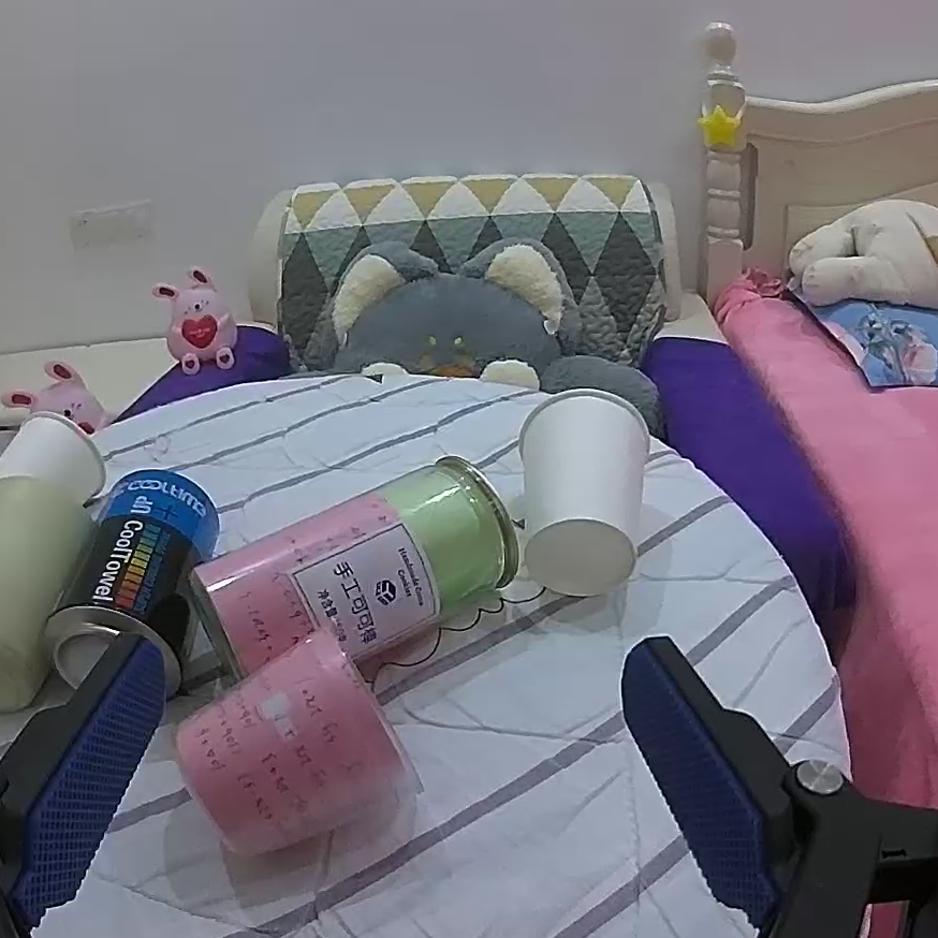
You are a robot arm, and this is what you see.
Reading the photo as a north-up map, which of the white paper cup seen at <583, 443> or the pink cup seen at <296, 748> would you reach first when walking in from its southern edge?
the pink cup
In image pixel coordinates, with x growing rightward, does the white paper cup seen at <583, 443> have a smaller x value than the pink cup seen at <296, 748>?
no
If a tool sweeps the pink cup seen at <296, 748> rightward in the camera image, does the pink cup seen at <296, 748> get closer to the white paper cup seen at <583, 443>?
yes
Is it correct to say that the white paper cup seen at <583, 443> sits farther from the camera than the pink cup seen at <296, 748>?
yes
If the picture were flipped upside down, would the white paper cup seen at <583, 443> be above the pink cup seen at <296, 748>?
no
